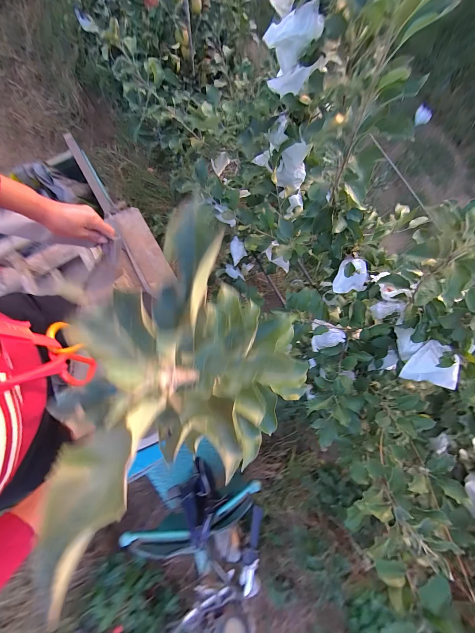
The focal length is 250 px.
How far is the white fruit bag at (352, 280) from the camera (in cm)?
81.3
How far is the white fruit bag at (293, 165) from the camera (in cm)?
90.9
